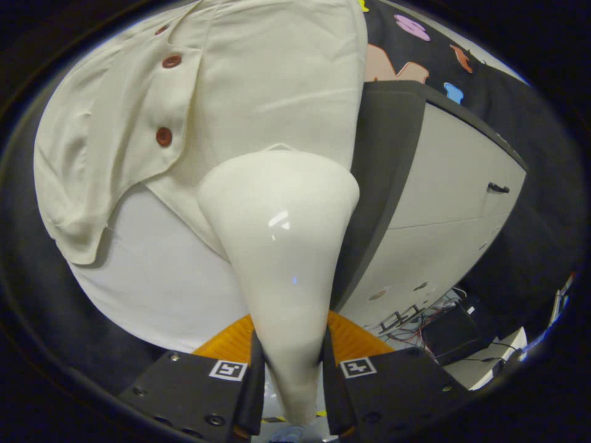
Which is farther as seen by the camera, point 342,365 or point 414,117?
point 414,117

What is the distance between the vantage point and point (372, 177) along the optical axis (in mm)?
163

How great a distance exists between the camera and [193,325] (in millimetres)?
198

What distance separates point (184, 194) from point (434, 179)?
0.699 ft

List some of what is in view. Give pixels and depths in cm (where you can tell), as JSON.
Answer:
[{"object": "white cabinet", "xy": [450, 203], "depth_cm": 17.9}, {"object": "white board", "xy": [155, 282], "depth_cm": 15.3}, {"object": "cream shirt", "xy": [266, 80], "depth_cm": 9.6}, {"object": "white garment steamer", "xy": [279, 245], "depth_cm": 10.2}, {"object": "small black handle", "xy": [498, 187]}]

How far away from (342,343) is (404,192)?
0.143 m

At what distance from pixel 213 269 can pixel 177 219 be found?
0.059 metres

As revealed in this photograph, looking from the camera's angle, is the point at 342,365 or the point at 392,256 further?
the point at 392,256

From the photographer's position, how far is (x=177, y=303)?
17.2 centimetres

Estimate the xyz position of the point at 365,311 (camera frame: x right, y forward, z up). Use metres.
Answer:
(0.131, 0.320, -0.192)

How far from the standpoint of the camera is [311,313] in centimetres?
9.8

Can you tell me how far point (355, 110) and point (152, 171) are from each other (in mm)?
154

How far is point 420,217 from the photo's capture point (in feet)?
0.588

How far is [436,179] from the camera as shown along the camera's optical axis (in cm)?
15.1

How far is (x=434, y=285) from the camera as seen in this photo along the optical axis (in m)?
0.365

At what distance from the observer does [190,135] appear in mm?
103

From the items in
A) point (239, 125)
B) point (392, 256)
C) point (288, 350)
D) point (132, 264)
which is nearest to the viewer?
point (288, 350)

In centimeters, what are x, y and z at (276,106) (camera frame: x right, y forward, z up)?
(-1.2, 10.6, 8.4)
